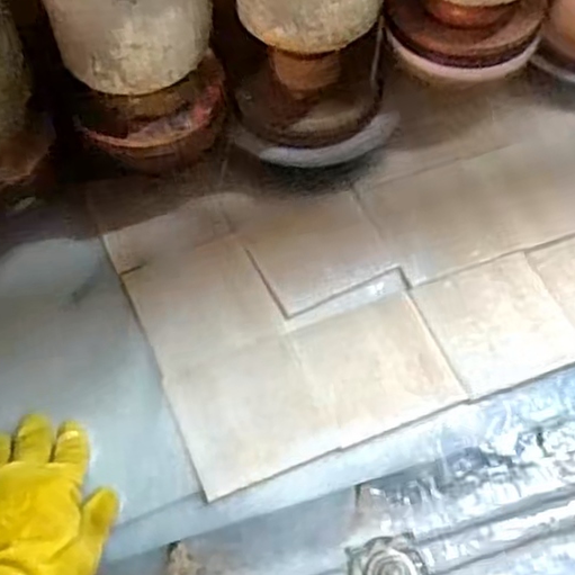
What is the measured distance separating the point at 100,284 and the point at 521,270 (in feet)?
1.03

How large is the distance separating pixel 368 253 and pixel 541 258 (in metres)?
0.13

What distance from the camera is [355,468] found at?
1.786 ft

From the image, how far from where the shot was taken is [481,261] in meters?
0.62

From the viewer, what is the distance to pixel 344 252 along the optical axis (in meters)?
0.62

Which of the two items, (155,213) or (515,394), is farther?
(155,213)

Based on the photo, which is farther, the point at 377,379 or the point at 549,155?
the point at 549,155

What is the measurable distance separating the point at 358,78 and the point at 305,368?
9.13 inches

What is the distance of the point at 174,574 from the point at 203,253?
23.1 centimetres

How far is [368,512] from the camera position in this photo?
0.53 meters

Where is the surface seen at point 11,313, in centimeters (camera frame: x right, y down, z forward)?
(-20.4, 1.9, 59.3)

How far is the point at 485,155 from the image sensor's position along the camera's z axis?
658 mm

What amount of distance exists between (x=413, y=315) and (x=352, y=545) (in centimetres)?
16.9

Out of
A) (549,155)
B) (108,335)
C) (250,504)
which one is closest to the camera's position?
(250,504)

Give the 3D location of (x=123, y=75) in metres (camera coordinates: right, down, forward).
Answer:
(-0.104, -0.134, 0.513)

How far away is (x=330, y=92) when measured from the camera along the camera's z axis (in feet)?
2.06

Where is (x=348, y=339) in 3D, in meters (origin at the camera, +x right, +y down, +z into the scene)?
(0.043, 0.037, 0.586)

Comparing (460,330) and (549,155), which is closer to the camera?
(460,330)

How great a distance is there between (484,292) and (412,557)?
200 millimetres

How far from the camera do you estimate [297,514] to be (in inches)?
20.88

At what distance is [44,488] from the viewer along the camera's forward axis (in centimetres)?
46.6

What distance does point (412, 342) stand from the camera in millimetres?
586

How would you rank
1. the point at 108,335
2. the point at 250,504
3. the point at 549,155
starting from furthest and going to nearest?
the point at 549,155, the point at 108,335, the point at 250,504
